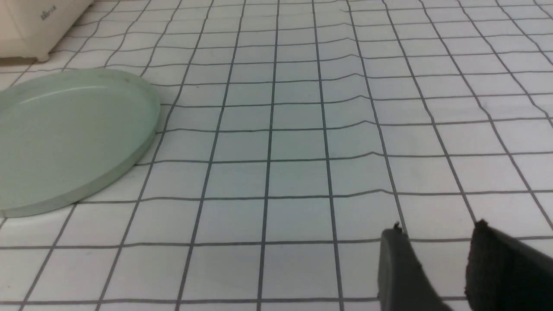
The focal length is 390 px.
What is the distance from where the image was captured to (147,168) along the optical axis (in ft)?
1.051

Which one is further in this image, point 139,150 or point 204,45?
point 204,45

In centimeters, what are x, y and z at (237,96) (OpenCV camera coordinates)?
(-4.7, -6.5, 38.8)

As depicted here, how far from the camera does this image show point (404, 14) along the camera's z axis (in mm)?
500

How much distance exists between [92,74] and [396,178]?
1.042ft

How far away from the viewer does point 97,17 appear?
0.549m

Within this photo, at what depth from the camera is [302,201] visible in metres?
0.286

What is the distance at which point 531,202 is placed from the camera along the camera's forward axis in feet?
0.896

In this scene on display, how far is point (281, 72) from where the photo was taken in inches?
16.45

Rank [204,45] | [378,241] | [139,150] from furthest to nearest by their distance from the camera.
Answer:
[204,45] > [139,150] > [378,241]

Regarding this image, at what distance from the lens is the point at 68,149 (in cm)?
33.8

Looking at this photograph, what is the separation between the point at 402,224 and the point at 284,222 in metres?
0.080

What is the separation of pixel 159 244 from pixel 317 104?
19.2 cm

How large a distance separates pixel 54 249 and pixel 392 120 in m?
0.281

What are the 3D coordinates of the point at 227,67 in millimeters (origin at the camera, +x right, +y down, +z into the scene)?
(-63, -105, 432)

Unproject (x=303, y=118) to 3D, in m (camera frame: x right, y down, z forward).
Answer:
(0.017, -0.040, 0.356)

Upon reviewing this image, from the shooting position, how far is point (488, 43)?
43.4 cm

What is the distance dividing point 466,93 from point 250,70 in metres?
0.218

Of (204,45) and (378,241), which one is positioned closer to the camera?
(378,241)

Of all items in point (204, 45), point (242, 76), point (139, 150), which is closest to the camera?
point (139, 150)

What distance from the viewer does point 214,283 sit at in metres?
0.242

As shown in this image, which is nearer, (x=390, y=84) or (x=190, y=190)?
(x=190, y=190)

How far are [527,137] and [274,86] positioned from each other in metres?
0.229
